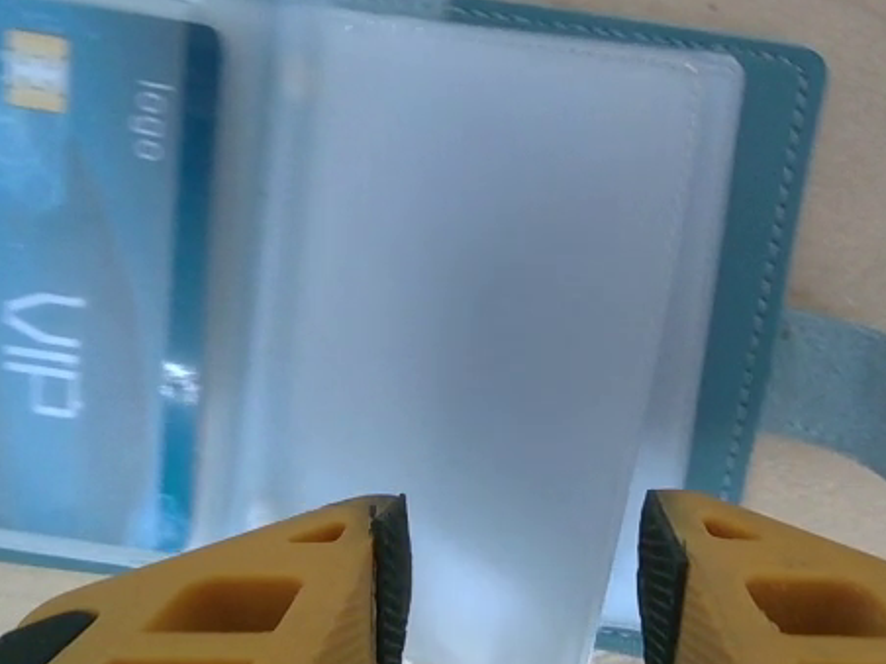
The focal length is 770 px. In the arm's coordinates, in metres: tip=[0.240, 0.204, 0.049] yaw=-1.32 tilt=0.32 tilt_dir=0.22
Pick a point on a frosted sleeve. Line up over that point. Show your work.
Frosted sleeve: pixel (489, 294)
Spot straight below the gripper: (526, 424)
Offset right in the image ≈ -0.006 m
Offset up in the image ≈ 0.022 m
Image right, in the arm's axes = (cos(yaw), sin(yaw)) = (cos(-1.32), sin(-1.32)) = (0.248, -0.969)
Image up, in the arm's axes = (-sin(yaw), cos(yaw)) = (0.969, 0.248)
Move = offset right × image right + offset up × image up = -0.006 × (0.248, -0.969) + 0.022 × (0.969, 0.248) = (0.020, 0.011) m
New position = tip + move = (0.240, 0.204) + (0.020, 0.011) = (0.260, 0.215) m
Length of the move = √(0.020² + 0.011²) = 0.023 m
Lined up before the move (within 0.02 m)? 0.023 ≥ 0.02, so no
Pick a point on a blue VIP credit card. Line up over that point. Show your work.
Blue VIP credit card: pixel (46, 236)
Spot straight below the gripper: (526, 424)
Offset right in the image ≈ -0.074 m
Offset up in the image ≈ 0.032 m
Image right, in the arm's axes = (cos(yaw), sin(yaw)) = (cos(-1.32), sin(-1.32)) = (0.248, -0.969)
Image up, in the arm's axes = (-sin(yaw), cos(yaw)) = (0.969, 0.248)
Move = offset right × image right + offset up × image up = -0.074 × (0.248, -0.969) + 0.032 × (0.969, 0.248) = (0.013, 0.080) m
New position = tip + move = (0.240, 0.204) + (0.013, 0.080) = (0.253, 0.284) m
Length of the move = √(0.013² + 0.080²) = 0.081 m
Lined up before the move (within 0.02 m)? 0.081 ≥ 0.02, so no
